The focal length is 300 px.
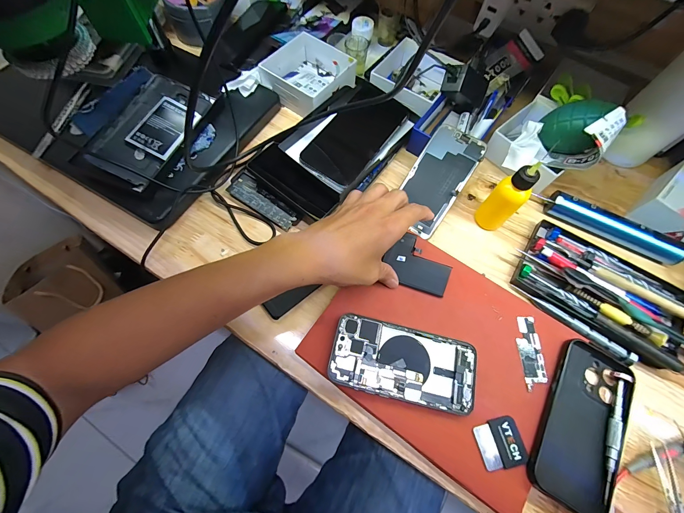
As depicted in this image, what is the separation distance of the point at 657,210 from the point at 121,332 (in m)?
0.577

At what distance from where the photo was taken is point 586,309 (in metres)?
0.330

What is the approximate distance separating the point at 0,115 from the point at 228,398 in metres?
0.469

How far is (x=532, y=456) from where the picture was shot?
0.275 meters

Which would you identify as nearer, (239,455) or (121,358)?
(121,358)

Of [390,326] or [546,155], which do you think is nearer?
[390,326]

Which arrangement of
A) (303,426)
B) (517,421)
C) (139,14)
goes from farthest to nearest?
1. (303,426)
2. (139,14)
3. (517,421)

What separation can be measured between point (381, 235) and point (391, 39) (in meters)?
0.435

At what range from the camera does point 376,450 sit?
15.64 inches

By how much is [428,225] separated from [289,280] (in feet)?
0.673

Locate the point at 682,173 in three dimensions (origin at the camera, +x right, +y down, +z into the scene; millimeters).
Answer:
(420, -103, 368)

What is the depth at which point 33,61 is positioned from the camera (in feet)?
0.895

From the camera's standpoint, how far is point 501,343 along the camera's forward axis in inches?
12.48

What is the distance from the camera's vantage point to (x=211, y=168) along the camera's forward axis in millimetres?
386

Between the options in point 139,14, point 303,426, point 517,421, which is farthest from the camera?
point 303,426

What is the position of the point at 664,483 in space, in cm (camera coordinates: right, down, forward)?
(29.3, 20.7, 27.2)

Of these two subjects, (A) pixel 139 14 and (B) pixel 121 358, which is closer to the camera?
(B) pixel 121 358

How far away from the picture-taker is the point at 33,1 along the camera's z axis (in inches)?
9.08

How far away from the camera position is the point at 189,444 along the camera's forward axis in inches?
14.59

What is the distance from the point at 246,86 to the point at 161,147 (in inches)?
6.04

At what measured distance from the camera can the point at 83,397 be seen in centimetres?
24.4

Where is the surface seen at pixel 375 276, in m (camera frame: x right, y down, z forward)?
(0.032, 0.019, 0.284)
